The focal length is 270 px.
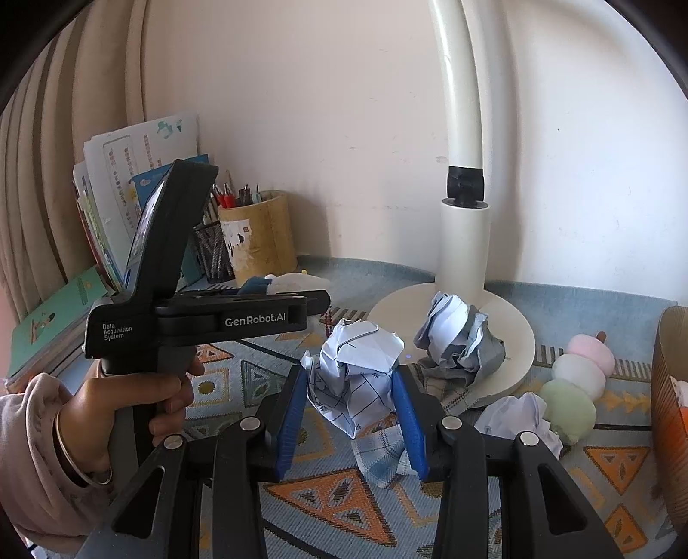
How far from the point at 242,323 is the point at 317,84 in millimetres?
305

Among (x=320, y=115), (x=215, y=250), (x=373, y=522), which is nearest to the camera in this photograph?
(x=373, y=522)

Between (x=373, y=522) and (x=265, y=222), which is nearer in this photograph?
(x=373, y=522)

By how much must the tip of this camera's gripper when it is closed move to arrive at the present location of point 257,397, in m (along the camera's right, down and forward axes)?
(-0.070, 0.038, 0.059)

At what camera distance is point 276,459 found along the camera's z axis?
0.212 feet

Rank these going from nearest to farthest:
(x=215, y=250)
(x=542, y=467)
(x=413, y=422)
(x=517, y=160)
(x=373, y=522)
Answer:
1. (x=542, y=467)
2. (x=413, y=422)
3. (x=373, y=522)
4. (x=517, y=160)
5. (x=215, y=250)

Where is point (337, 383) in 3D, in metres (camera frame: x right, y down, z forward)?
(-0.005, 0.038, 0.118)

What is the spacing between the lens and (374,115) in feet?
0.81

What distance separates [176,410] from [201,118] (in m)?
0.45

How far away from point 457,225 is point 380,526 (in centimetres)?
22.5

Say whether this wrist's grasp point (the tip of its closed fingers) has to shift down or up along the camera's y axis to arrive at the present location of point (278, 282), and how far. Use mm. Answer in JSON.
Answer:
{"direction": "up", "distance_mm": 50}

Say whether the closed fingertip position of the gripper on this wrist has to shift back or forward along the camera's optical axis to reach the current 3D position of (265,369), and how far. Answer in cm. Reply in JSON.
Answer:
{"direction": "forward", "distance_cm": 8.6}

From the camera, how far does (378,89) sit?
226mm

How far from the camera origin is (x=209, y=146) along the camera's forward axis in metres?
0.35

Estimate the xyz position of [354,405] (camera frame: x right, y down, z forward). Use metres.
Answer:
(0.003, 0.050, 0.120)

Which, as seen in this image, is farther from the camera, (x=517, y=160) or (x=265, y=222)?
(x=265, y=222)

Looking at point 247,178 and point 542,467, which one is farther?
point 247,178

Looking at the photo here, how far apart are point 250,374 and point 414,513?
0.17 meters

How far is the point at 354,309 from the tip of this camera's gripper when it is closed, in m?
0.15

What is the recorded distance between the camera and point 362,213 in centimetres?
32.1

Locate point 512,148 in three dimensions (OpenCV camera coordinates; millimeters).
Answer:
(173, -160, 204)

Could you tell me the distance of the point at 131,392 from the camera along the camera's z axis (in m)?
0.09

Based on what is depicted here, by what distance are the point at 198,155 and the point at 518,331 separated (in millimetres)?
485

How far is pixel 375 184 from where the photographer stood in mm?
294

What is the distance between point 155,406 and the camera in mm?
111

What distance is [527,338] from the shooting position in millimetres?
181

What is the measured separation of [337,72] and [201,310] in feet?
1.00
